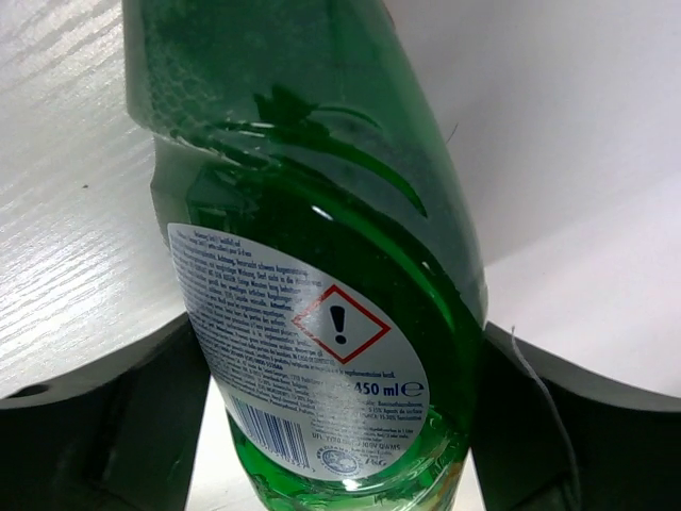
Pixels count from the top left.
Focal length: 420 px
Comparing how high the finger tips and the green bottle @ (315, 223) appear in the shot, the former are lower.
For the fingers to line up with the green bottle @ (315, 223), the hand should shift 0.3 cm to the left.
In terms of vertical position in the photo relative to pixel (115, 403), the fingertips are further up.
